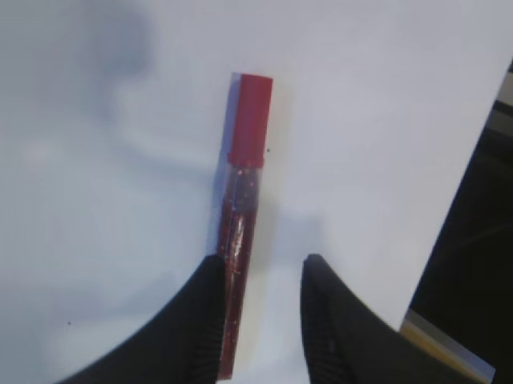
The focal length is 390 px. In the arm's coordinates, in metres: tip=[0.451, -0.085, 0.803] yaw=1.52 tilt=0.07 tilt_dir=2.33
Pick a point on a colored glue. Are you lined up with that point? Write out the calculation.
Colored glue: pixel (242, 208)
Spot straight below the gripper: (259, 231)
Offset right in the image ≈ -0.007 m
Offset up in the image ≈ 0.011 m
Image right, in the arm's axes = (cos(yaw), sin(yaw)) = (cos(1.52), sin(1.52)) = (0.051, 0.999)
Image up, in the arm's axes = (-sin(yaw), cos(yaw)) = (-0.999, 0.051)
Move = offset right × image right + offset up × image up = -0.007 × (0.051, 0.999) + 0.011 × (-0.999, 0.051) = (-0.011, -0.006) m
Goal = tip + move = (0.451, -0.085) + (-0.011, -0.006) = (0.440, -0.091) m
Length of the move = √((-0.011)² + (-0.006)²) = 0.013 m
Lined up (within 0.02 m)? 0.013 < 0.02, so yes
